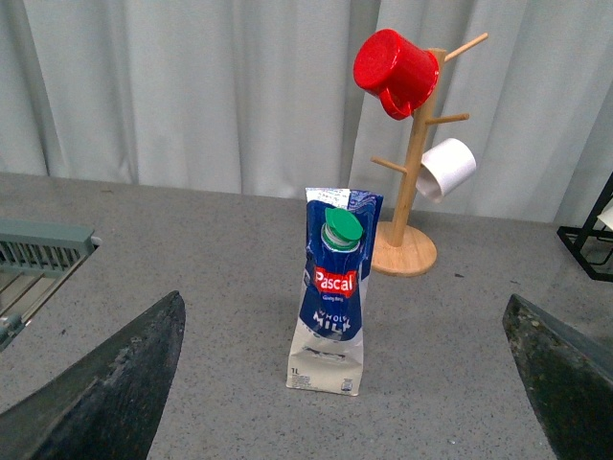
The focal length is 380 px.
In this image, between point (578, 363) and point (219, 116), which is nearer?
point (578, 363)

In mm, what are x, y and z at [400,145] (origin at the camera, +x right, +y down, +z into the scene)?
(159, -154, 646)

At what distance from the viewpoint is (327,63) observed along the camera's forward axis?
1.933ft

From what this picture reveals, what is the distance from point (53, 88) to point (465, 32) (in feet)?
2.208

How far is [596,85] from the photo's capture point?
573 mm

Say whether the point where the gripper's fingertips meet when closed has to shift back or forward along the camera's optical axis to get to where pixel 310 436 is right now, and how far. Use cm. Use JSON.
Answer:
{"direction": "forward", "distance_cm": 25.3}

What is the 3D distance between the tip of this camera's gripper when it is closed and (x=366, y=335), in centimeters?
37.6

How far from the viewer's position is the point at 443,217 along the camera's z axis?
71.1 centimetres

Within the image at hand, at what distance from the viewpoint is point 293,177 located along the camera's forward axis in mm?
710

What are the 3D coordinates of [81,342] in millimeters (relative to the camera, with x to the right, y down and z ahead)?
(-254, 120, 429)

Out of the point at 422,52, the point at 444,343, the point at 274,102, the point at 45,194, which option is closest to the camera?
the point at 422,52

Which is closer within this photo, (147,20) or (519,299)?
(519,299)

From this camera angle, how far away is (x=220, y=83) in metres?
0.627

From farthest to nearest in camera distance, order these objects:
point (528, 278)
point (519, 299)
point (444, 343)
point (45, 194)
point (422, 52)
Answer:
point (45, 194)
point (528, 278)
point (444, 343)
point (422, 52)
point (519, 299)

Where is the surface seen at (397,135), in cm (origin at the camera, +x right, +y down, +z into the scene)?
(15.2, -16.8, 63.6)

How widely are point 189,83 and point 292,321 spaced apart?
43.0 cm

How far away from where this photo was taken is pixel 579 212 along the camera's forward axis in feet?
2.330

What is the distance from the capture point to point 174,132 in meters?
0.683

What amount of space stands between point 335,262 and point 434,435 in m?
0.208

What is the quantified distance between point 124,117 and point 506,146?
67.3 cm

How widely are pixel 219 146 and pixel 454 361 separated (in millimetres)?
513

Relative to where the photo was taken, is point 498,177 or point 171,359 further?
point 498,177

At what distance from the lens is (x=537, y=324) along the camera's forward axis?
87 mm

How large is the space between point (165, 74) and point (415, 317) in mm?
544

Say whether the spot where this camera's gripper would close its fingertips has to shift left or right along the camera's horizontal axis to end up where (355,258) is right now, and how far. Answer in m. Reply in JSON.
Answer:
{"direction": "right", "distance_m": 0.028}

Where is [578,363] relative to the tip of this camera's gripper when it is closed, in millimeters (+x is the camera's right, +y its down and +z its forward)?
(44, 7, -27)

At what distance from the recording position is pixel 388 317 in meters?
0.487
